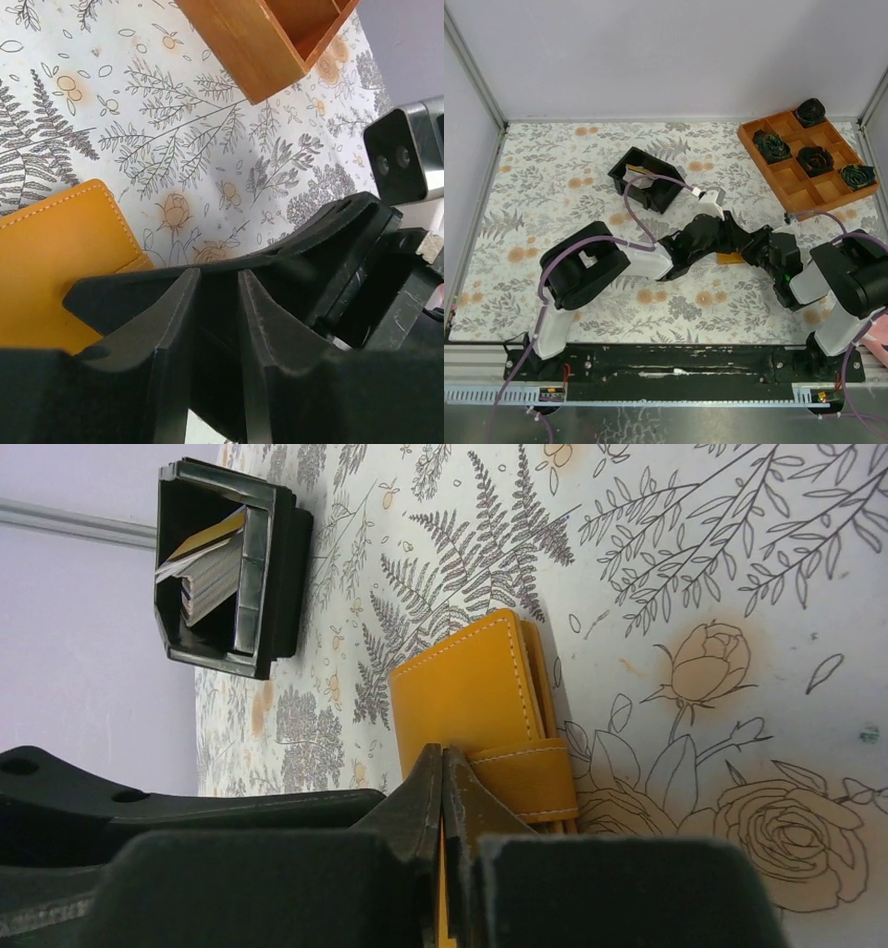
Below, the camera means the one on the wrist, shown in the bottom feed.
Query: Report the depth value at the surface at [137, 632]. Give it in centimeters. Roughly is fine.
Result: About 72 centimeters
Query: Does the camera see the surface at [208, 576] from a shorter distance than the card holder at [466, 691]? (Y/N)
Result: N
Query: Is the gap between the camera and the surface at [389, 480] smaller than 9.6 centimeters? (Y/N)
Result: N
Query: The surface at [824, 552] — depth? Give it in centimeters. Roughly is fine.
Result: About 9 centimeters
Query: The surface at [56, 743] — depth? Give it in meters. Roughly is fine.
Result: About 0.64 meters
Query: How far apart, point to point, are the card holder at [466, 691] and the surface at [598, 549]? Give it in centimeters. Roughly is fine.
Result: About 6 centimeters
